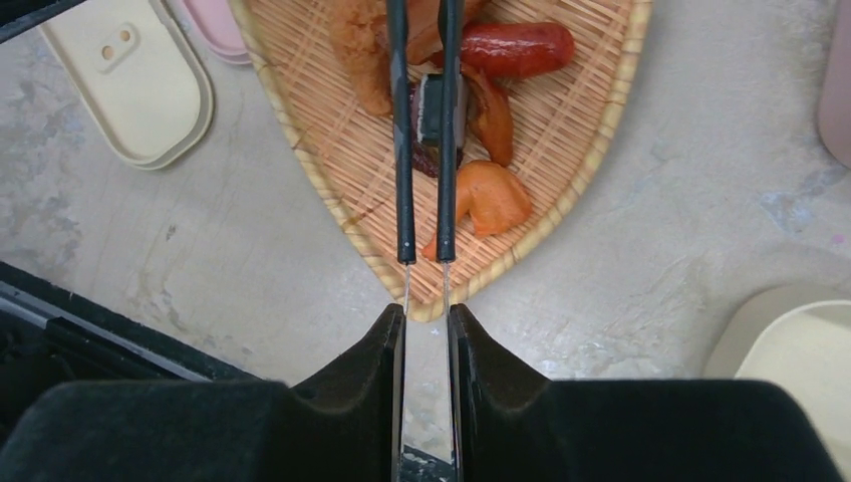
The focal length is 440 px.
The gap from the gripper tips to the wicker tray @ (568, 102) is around 0.171 meters.
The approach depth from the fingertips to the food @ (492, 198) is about 0.112 meters.
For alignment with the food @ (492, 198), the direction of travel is right.
